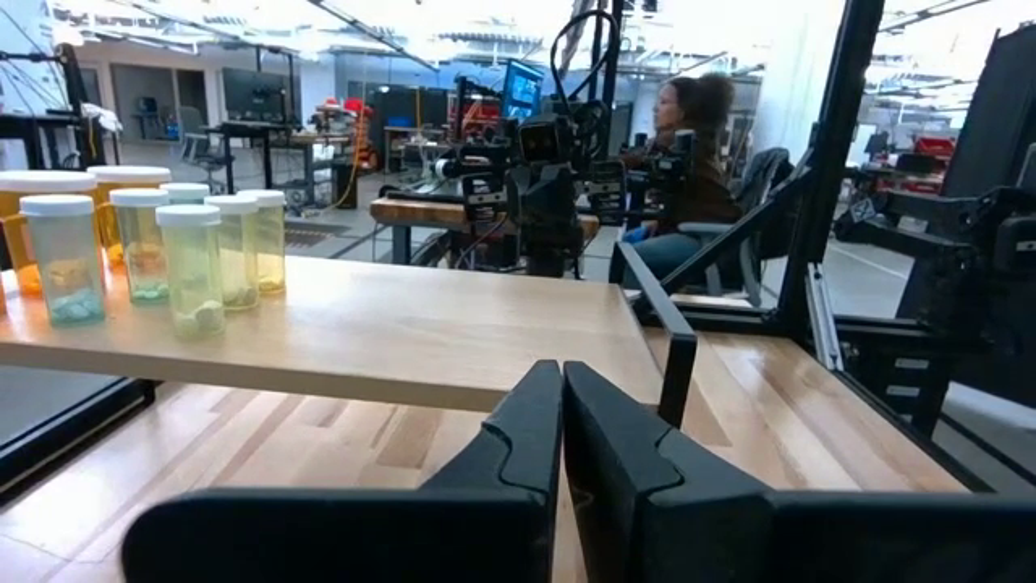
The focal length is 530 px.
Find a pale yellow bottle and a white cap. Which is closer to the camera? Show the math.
Pale yellow bottle: pixel (267, 196), depth: about 31.3 cm
White cap: pixel (185, 216), depth: about 24.7 cm
Depths: 24.7 < 31.3
Answer: white cap
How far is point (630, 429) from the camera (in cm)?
7.3
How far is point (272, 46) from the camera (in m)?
4.71
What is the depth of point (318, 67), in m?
4.87
